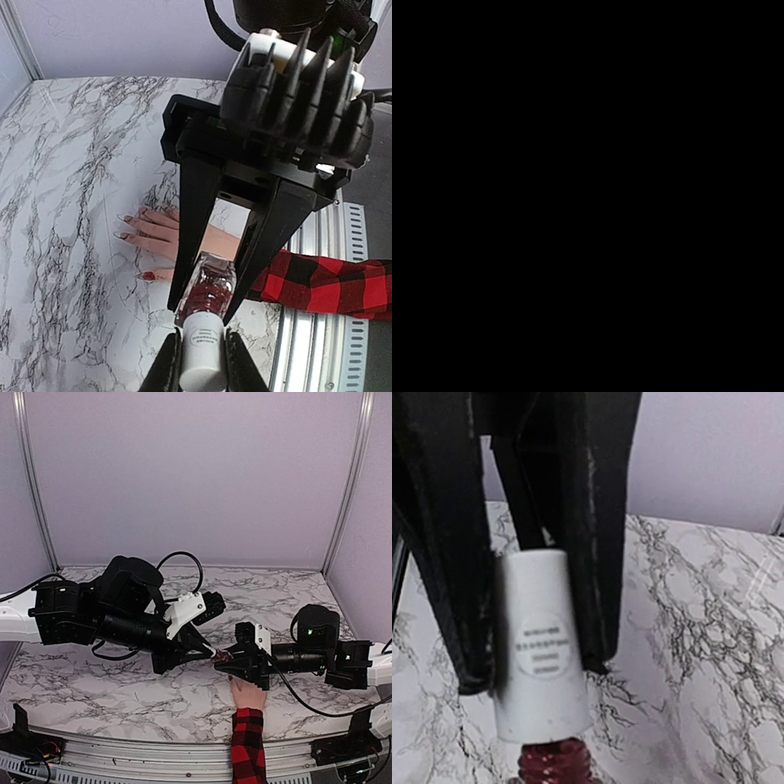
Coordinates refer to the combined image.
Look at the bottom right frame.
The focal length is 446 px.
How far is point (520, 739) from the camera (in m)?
0.069
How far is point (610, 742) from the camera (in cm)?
36.9
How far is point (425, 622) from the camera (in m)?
0.446
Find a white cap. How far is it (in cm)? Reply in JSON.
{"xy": [539, 649], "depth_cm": 6.7}
